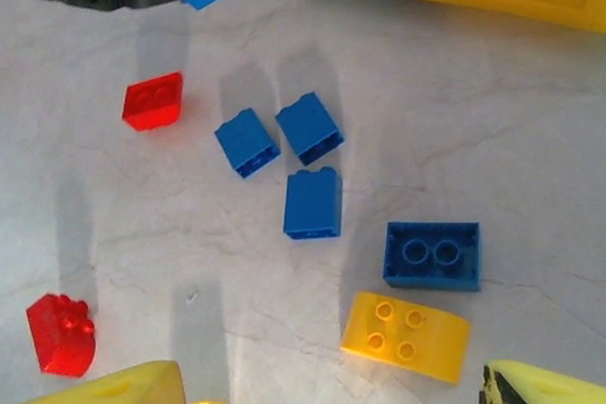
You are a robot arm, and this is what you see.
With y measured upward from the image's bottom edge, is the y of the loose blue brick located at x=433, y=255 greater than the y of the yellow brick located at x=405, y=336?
Yes
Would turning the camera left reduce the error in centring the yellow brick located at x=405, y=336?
No
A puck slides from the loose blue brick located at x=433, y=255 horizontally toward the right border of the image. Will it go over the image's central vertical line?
No
